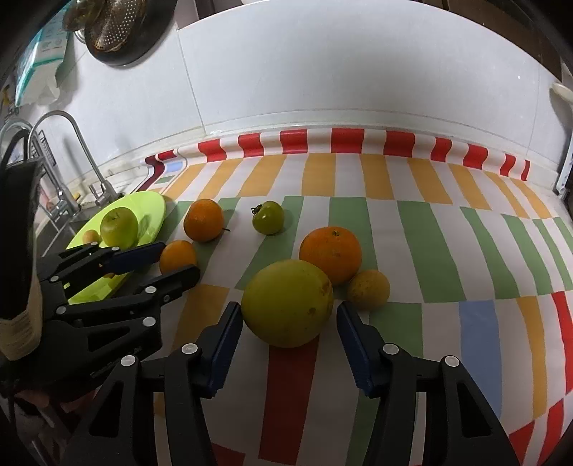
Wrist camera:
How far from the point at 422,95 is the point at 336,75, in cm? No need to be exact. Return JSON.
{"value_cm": 12}
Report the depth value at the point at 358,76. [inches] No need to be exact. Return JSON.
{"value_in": 9}
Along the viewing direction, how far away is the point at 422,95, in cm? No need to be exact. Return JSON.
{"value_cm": 21}
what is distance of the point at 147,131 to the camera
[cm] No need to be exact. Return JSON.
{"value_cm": 32}
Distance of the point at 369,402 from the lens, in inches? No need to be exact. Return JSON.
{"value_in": 4}
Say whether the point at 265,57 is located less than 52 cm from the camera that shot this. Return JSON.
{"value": true}
